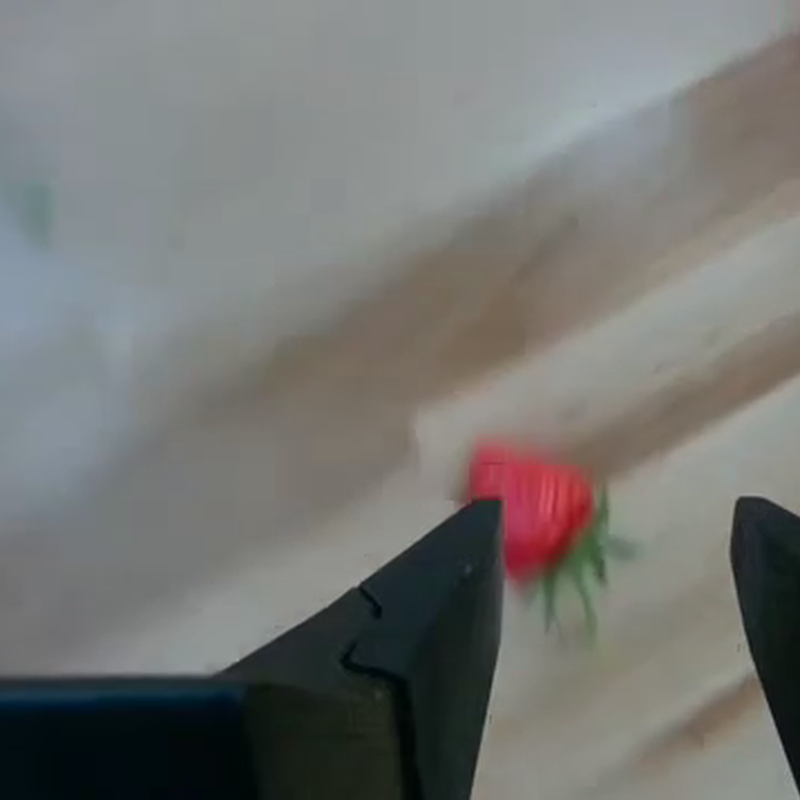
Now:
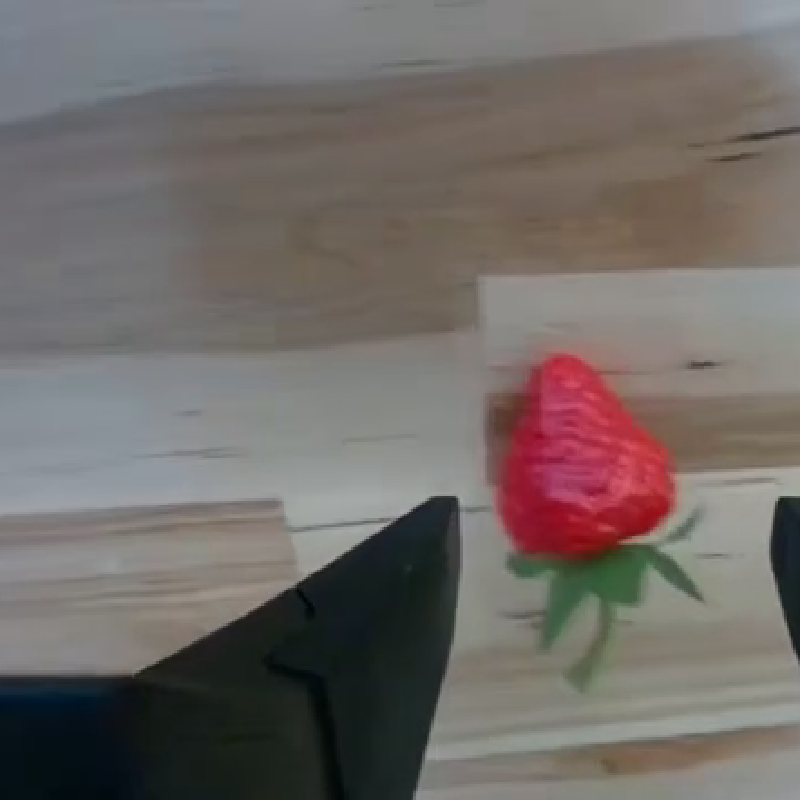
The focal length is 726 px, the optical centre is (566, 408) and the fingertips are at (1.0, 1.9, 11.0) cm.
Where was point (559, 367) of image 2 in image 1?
[486, 456]
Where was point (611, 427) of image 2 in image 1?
[528, 475]
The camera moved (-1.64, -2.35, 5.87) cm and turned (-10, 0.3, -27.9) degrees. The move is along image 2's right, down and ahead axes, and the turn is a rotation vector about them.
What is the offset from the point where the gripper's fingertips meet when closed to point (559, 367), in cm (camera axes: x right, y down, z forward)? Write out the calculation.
In image 1: (486, 456)
Lens distortion: small
Without the rotation = (486, 456) rotated by (10, -0.3, 27.9) degrees = (499, 289)
Shift in y = 289 - 367 = -78 px
Pixels from centre = 289 - 408 = -119 px
Depth = (focal length * move down - pixels from centre * move ahead) / shift = (726 * (-2.35) - (-119) * 5.87) / (-78) = (-1706.1 - (-698.53)) / (-78) = -1007.57 / (-78) = 12.9 cm
Right of the camera = (x - centre x) * depth / focal length = (559 - 566) * 12.9 / 726 = -0.1 cm
Down from the camera = (y - centre y) * depth / focal length = (367 - 408) * 12.9 / 726 = -0.7 cm
Offset = (right, down, depth) - fingertips = (-0.1, -0.7, 12.9) - (1.0, 1.9, 11.0) = (-1.1, -2.6, 1.9) cm
Between the fingers? no
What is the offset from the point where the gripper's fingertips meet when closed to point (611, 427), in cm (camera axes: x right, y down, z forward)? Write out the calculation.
In image 1: (528, 475)
Lens distortion: small
Without the rotation = (528, 475) rotated by (10, -0.3, 27.9) degrees = (528, 326)
Shift in y = 326 - 427 = -101 px
Pixels from centre = 326 - 408 = -82 px
Depth = (focal length * move down - pixels from centre * move ahead) / shift = (726 * (-2.35) - (-82) * 5.87) / (-101) = (-1706.1 - (-481.34)) / (-101) = -1224.76 / (-101) = 12.1 cm
Right of the camera = (x - centre x) * depth / focal length = (611 - 566) * 12.1 / 726 = 0.8 cm
Down from the camera = (y - centre y) * depth / focal length = (427 - 408) * 12.1 / 726 = 0.3 cm
Offset = (right, down, depth) - fingertips = (0.8, 0.3, 12.1) - (1.0, 1.9, 11.0) = (-0.2, -1.6, 1.1) cm
Between the fingers? no
